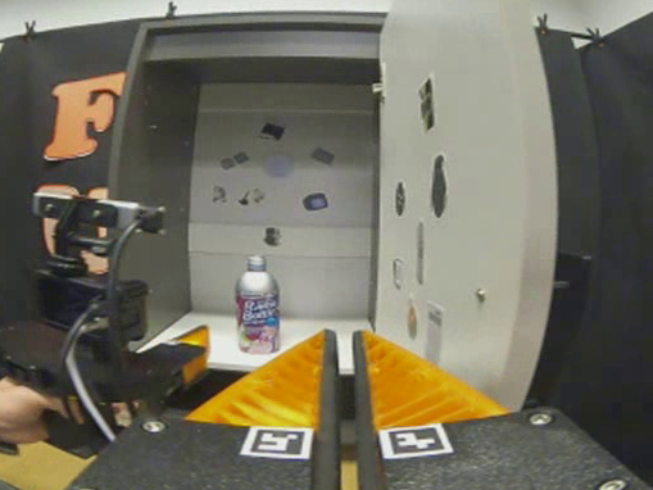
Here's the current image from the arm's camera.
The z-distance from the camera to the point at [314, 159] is 836 millimeters.
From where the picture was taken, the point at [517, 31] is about 125 millimeters away.
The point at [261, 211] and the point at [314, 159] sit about 174 millimeters from each other.
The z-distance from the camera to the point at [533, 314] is 138 millimeters.
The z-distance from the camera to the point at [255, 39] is 513 millimeters.
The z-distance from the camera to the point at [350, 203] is 852 millimeters.
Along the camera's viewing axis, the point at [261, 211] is 838 millimeters out.
